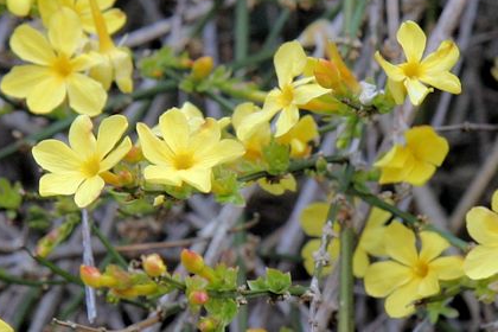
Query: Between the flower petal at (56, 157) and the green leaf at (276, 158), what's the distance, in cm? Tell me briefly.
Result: It comes to 4.7 centimeters.
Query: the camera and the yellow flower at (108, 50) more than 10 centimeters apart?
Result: yep
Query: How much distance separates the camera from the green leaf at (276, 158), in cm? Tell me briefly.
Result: 29.9 centimeters.
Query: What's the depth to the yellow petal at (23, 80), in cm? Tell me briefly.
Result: That's 32.5 centimeters.
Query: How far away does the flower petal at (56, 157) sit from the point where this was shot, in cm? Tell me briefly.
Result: It's roughly 28.9 centimeters from the lens.
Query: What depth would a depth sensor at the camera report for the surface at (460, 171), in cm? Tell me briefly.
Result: Depth: 42.2 centimeters.
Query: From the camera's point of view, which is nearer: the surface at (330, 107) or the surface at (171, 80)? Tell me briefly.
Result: The surface at (330, 107) is the nearer one.
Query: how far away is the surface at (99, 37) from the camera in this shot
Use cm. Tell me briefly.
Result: It's roughly 33.0 centimeters from the lens.
